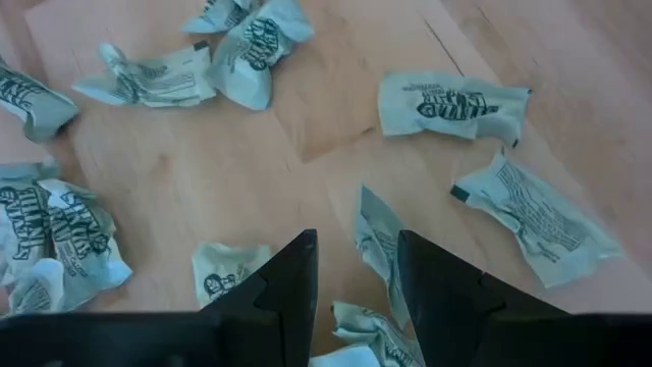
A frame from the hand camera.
[request] How far are you from the upright crumpled sachet at (376, 240)? Measure from the fingertips.
[reply] approx. 1.2 centimetres
